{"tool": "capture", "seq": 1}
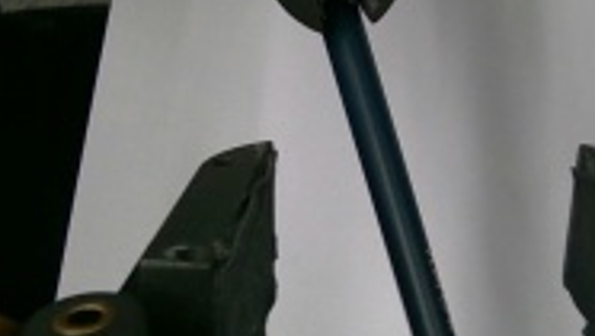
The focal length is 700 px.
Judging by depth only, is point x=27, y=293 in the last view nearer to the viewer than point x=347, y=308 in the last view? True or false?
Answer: False
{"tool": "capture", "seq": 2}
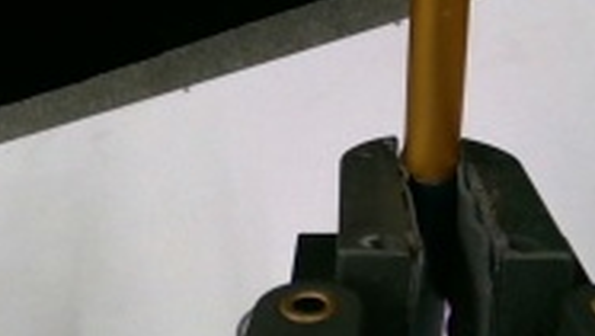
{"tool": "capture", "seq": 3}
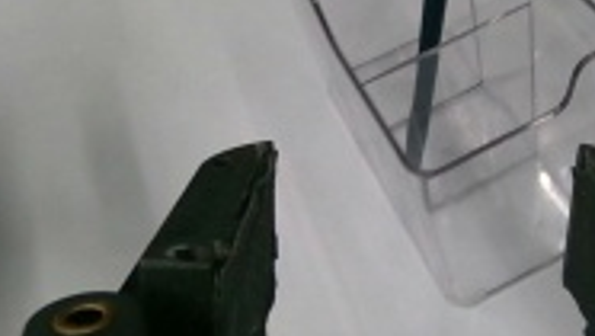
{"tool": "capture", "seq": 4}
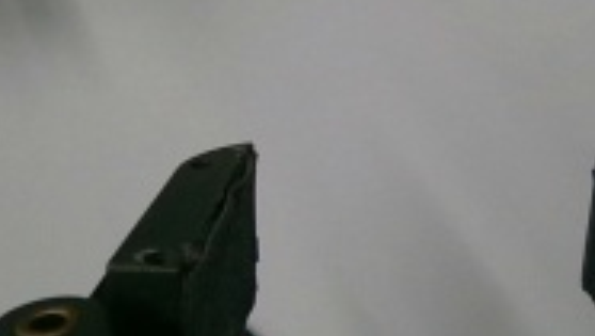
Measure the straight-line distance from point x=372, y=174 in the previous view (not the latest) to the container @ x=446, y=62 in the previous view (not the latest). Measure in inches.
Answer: They're about 3.5 inches apart.
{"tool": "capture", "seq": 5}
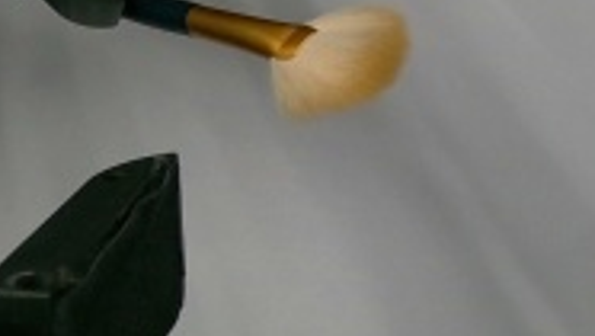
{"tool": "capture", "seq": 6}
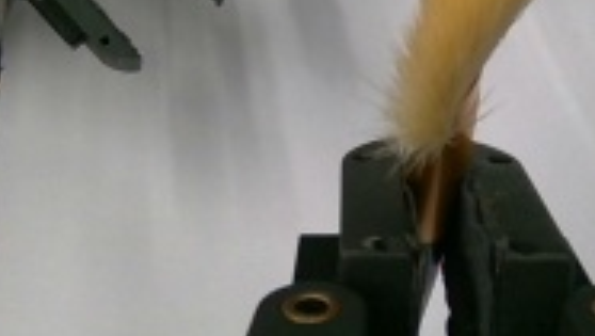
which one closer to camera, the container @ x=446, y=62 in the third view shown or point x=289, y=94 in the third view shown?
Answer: I'd say the container @ x=446, y=62 in the third view shown.
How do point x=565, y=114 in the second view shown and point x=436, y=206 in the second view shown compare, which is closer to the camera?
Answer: Point x=436, y=206 in the second view shown.
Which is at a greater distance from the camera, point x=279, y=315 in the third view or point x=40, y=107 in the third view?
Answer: Point x=40, y=107 in the third view sits farther back.
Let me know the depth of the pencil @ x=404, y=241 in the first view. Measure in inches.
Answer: Close to 4.2 inches.
